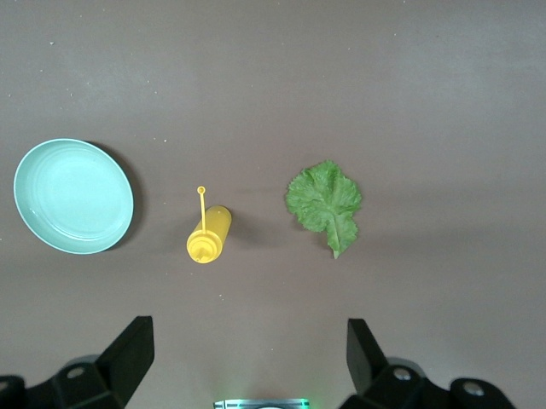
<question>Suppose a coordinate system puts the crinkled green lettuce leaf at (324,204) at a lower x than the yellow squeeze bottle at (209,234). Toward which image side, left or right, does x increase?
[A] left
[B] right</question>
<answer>A</answer>
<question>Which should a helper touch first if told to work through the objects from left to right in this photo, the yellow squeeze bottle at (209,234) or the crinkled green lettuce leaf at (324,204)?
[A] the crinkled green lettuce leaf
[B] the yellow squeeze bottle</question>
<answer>B</answer>
